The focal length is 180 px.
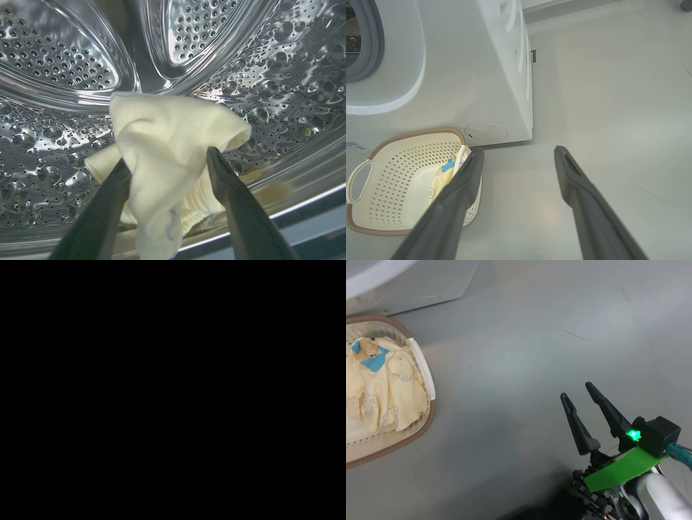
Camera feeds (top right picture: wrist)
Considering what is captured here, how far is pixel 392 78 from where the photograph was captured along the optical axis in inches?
13.17

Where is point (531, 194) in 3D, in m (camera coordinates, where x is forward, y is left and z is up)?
(0.428, -0.030, -0.155)

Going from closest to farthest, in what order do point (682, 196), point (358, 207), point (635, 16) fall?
point (682, 196), point (358, 207), point (635, 16)

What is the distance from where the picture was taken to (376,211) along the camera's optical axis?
0.450 metres

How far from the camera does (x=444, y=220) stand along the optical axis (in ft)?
0.208

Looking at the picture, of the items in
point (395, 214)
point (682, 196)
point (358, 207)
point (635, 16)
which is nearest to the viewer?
point (682, 196)

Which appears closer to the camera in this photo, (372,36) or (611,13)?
(372,36)

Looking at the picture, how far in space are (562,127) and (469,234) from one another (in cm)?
36.2

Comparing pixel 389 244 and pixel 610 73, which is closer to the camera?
pixel 389 244

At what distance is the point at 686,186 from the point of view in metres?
0.350

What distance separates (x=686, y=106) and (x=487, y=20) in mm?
527

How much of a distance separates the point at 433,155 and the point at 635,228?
529mm

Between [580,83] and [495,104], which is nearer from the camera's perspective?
[495,104]

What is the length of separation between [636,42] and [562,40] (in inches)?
10.47

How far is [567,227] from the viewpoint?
0.371 meters

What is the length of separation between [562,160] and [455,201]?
0.180 feet

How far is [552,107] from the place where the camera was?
55.1 cm

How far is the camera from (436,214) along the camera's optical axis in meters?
0.064

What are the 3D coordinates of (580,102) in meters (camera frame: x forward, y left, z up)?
(0.533, -0.188, 0.083)

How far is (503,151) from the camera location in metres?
0.513

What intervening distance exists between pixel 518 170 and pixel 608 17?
2.378 ft

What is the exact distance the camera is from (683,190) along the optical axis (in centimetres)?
34.8

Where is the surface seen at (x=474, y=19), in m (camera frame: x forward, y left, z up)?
(0.222, 0.056, 0.141)
